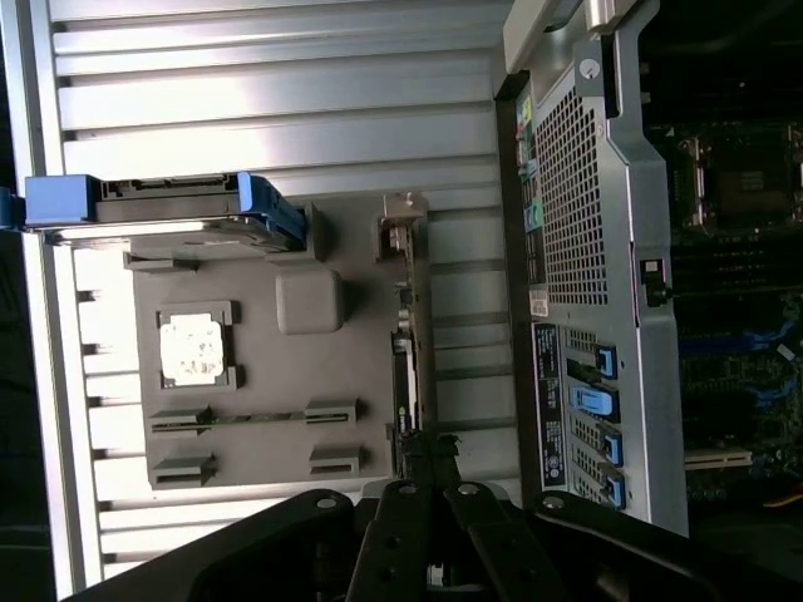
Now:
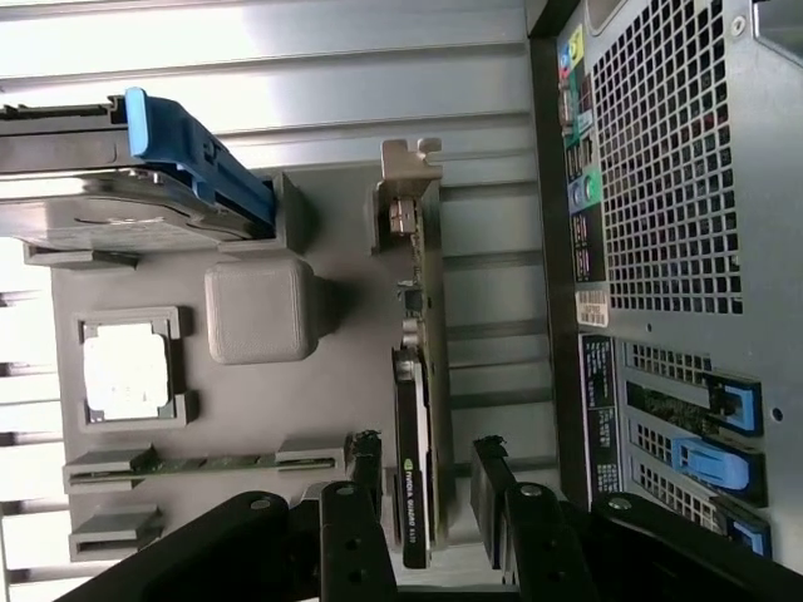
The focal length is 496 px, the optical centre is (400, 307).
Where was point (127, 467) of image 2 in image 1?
[194, 419]
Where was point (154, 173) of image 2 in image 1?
[247, 218]
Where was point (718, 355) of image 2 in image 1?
[598, 331]
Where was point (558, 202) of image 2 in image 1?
[516, 223]
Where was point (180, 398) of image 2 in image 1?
[232, 369]
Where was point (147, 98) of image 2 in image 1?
[250, 177]
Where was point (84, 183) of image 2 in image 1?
[204, 224]
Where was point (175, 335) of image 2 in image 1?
[228, 322]
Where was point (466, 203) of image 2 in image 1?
[447, 223]
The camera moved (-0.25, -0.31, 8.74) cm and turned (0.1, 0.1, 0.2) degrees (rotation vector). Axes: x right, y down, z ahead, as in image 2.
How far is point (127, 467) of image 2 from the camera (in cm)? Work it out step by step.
Match in image 1: (194, 419)
Lens distortion: small
Without the rotation = (194, 419) rotated by (-0.1, -0.1, -0.2) degrees = (193, 421)
Disparity in x = 193 − 127 = 66 px
Pixels from centre = 193 − 400 = -207 px
Depth = (focal length × move right − pixels from centre × move ahead) ÷ disparity = (496 × (-0.25) − (-207) × 8.74) ÷ 66 = (-124 − (-1809.18)) ÷ 66 = 1685.18 ÷ 66 = 25.5 cm
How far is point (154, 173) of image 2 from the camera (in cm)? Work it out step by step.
Match in image 1: (247, 218)
Lens distortion: small
Without the rotation = (247, 218) rotated by (-0.1, -0.1, -0.2) degrees = (246, 219)
Disparity in x = 246 − 154 = 92 px
Pixels from centre = 246 − 400 = -154 px
Depth = (focal length × move right − pixels from centre × move ahead) ÷ disparity = (496 × (-0.25) − (-154) × 8.74) ÷ 92 = (-124 − (-1345.96)) ÷ 92 = 1221.96 ÷ 92 = 13.3 cm
